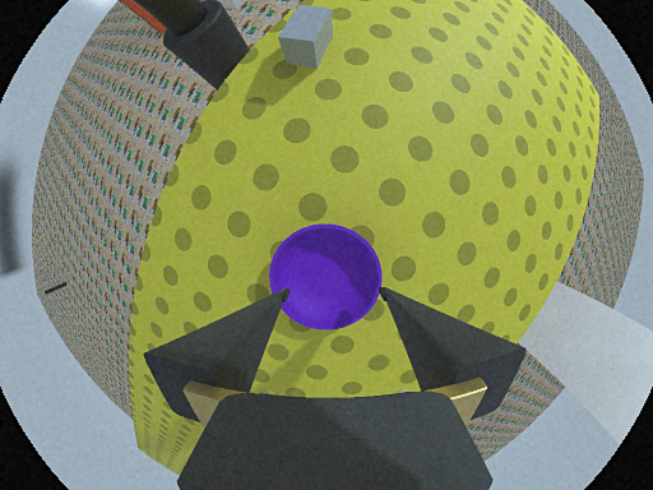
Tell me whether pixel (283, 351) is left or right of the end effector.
left
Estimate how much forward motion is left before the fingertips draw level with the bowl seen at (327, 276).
3.9 cm
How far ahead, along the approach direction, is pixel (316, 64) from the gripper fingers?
3.1 cm
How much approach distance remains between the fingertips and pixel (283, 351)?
4.5 cm
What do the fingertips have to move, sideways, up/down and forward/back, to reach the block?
left 2.2 cm, up 20.8 cm, back 0.5 cm
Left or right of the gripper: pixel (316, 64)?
left
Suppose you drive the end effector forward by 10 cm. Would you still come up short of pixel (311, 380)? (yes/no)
no
